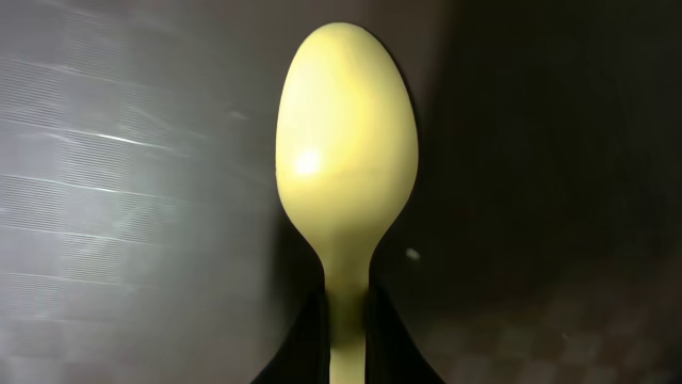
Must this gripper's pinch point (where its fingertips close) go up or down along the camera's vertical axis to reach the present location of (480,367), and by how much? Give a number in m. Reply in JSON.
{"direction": "down", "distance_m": 0.022}

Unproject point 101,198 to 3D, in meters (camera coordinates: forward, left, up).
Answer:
(0.078, 0.054, -0.002)

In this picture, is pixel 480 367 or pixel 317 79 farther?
pixel 480 367

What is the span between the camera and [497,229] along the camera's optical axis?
0.096 m

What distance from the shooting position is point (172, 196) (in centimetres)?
8.1

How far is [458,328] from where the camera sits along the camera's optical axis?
10.5cm

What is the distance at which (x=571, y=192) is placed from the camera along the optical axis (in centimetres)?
9.6

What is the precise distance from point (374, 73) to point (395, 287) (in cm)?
5.8

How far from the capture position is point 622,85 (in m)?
0.088

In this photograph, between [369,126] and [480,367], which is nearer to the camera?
[369,126]

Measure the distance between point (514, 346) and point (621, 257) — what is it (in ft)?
0.140

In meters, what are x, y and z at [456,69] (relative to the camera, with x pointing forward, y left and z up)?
(0.081, -0.028, 0.028)

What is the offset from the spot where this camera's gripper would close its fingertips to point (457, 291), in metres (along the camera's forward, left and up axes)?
(0.006, -0.035, 0.005)

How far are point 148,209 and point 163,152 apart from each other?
0.015 m

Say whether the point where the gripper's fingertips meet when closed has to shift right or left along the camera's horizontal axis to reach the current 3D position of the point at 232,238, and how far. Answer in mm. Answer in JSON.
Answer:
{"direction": "left", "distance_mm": 26}

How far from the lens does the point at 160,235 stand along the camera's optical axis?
8.3 centimetres

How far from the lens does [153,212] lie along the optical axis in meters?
0.081

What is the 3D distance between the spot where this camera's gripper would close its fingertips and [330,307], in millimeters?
7

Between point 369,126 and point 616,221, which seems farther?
point 616,221

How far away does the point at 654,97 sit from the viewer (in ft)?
0.298

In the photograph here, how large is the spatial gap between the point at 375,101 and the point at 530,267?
0.069 metres

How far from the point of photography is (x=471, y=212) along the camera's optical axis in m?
0.093

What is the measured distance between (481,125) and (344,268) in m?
0.049

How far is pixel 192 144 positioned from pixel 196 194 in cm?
1.2

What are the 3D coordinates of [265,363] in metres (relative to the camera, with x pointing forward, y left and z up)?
(0.099, 0.020, -0.049)
